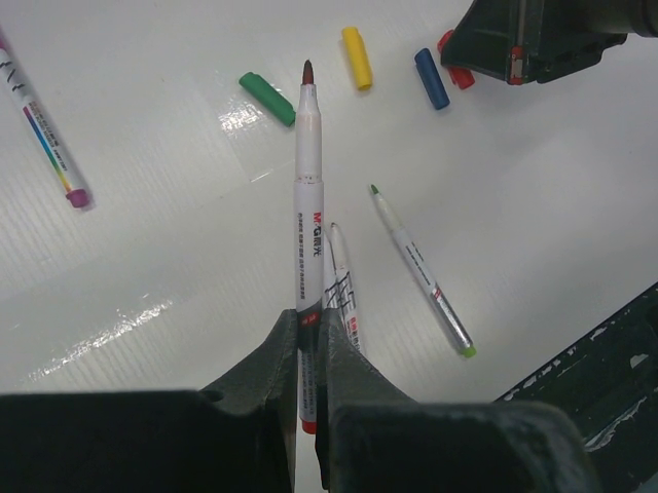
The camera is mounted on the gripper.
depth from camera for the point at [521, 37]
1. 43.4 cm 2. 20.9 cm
2. 20.9 cm
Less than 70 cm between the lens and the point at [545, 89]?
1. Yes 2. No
1. Yes
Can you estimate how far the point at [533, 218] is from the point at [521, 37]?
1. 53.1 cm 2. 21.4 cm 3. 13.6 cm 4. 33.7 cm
3. 13.6 cm
